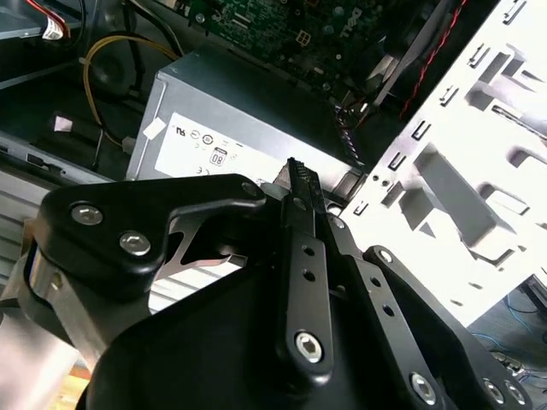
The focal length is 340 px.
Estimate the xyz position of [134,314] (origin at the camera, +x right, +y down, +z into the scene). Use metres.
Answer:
(-0.029, 0.024, 0.072)

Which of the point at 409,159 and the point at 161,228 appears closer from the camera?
the point at 161,228

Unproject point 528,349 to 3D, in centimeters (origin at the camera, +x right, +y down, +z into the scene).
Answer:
(138.0, 79.6, 180.4)

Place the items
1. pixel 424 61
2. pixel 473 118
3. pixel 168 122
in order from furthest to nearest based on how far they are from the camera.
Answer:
pixel 473 118 → pixel 168 122 → pixel 424 61

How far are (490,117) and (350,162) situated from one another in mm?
222

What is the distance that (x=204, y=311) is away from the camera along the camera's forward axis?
7.2cm

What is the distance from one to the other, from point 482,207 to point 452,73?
5.91 inches

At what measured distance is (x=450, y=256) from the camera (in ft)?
1.486

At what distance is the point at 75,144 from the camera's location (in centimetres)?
22.0

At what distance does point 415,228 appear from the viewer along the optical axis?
0.378m

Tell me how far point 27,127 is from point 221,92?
0.142 meters

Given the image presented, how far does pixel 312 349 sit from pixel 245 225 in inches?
2.17

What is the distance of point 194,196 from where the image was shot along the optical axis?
0.328 ft

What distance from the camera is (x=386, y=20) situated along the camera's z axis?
9.50 inches

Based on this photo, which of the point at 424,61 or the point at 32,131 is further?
the point at 32,131

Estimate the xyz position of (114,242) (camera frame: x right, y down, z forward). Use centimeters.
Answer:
(-3.4, 0.9, 7.3)

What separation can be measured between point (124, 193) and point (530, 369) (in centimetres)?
254.7

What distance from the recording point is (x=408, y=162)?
199mm

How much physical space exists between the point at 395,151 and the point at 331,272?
0.116 meters

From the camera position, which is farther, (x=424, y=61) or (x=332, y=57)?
(x=332, y=57)

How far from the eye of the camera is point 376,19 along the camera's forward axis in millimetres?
295

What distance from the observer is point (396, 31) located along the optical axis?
21.0 cm

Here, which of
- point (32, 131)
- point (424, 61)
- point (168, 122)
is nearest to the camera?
point (424, 61)
